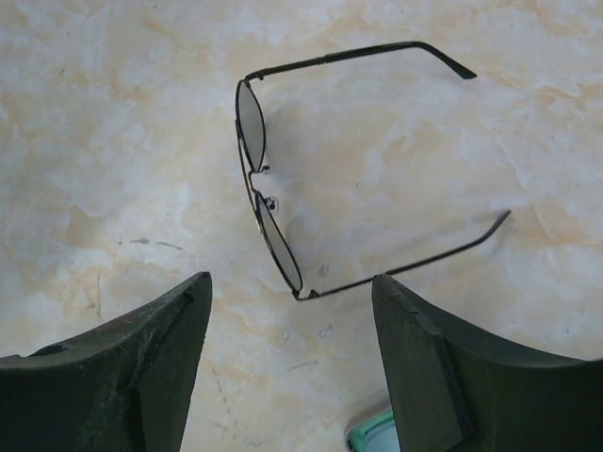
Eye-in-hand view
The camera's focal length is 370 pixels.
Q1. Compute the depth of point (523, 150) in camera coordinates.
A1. About 0.239 meters from the camera.

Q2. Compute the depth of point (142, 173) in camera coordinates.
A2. About 0.270 meters from the camera.

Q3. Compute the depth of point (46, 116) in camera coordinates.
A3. About 0.289 meters from the camera.

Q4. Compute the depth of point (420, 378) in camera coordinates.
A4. About 0.090 meters from the camera.

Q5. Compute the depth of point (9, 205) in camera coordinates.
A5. About 0.279 meters from the camera.

